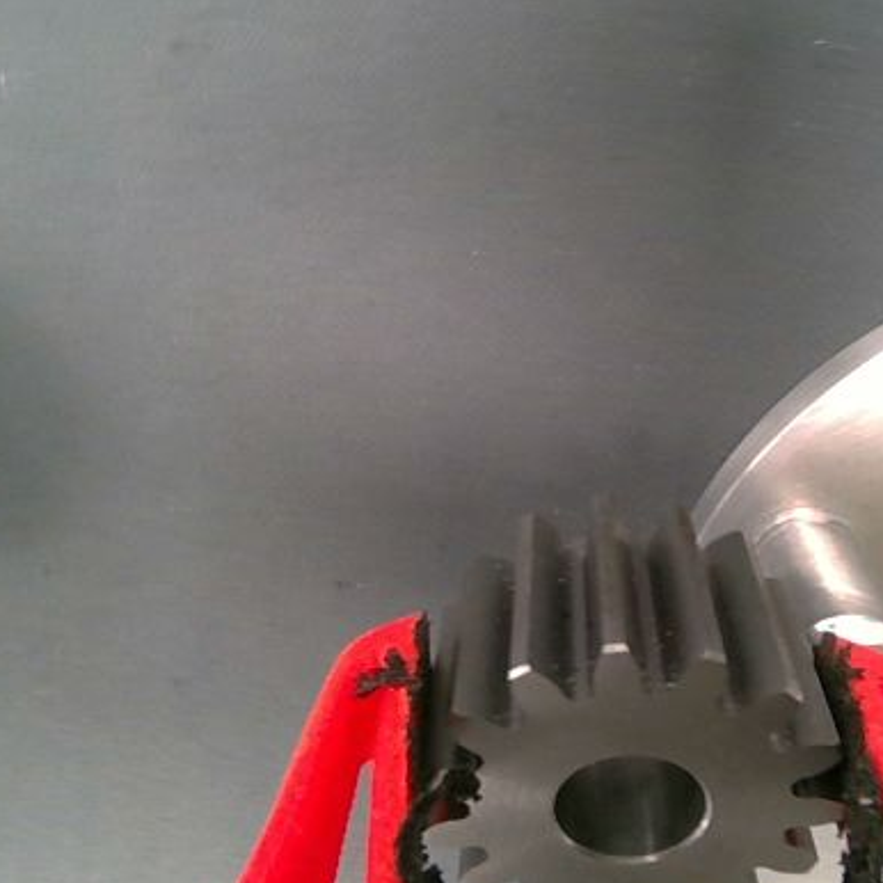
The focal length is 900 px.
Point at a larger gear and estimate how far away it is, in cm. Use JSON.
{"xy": [630, 698], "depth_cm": 7.8}
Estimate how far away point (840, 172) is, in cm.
11.7
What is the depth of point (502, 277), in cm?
12.6
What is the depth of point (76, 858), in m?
0.185
